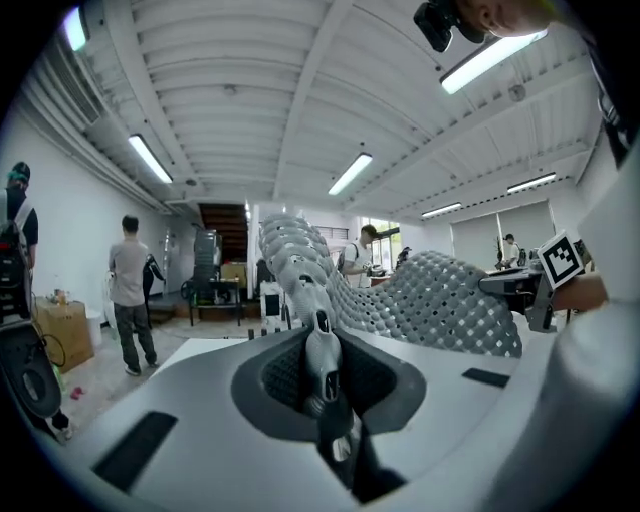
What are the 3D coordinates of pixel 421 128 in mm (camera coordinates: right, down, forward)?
(1301, -1664, 1384)

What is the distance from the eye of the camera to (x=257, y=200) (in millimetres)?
3167

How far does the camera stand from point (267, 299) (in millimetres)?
2759

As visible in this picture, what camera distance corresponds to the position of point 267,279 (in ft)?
10.787

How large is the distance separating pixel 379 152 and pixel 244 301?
387.7cm

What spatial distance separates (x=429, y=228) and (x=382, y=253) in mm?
2121

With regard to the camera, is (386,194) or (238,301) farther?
(386,194)

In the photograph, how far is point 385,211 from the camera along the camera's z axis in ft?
14.574

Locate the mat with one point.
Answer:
[421,300]

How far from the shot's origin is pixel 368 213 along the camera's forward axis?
166.62 inches

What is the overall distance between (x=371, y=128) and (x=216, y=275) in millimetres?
3733

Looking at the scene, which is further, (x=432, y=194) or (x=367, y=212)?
(x=367, y=212)

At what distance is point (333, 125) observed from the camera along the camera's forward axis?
1.563m

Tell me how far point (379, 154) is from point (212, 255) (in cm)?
382.6

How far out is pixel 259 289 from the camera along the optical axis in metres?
3.371

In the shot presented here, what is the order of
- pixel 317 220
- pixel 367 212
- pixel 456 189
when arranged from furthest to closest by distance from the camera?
pixel 317 220 → pixel 367 212 → pixel 456 189

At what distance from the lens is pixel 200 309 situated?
2.688 metres

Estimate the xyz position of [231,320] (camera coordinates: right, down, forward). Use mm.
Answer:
(-1848, 1353, 2794)
